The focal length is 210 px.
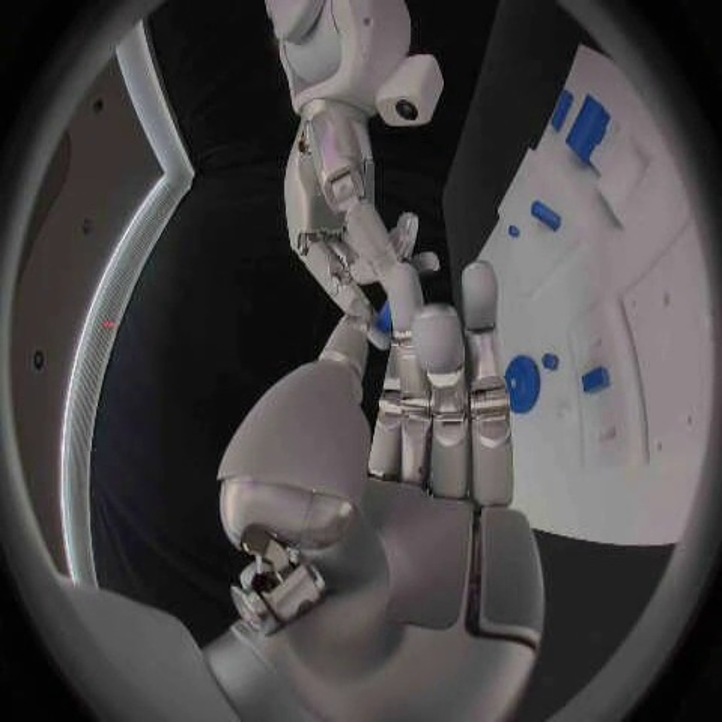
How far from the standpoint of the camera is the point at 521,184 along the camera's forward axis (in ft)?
0.623

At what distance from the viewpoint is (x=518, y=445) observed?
8.13 inches

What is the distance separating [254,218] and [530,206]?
3.032ft

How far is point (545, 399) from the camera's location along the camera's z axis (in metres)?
0.170

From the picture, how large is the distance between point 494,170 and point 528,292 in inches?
9.61

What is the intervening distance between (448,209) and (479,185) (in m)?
0.220

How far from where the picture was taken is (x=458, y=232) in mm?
480

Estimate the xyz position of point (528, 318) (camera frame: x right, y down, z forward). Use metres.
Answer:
(0.210, -0.045, 0.208)

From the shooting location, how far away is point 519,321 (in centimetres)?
22.6

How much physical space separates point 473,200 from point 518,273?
0.262 meters

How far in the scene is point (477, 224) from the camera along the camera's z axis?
368 millimetres

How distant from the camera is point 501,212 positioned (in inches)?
9.75

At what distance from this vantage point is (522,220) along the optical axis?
0.647 feet

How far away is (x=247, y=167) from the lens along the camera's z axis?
2.687ft

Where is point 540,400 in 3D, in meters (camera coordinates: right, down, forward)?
(0.200, 0.036, 0.177)

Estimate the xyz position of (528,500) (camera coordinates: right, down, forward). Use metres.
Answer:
(0.188, 0.127, 0.166)

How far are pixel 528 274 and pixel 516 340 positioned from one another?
0.240ft
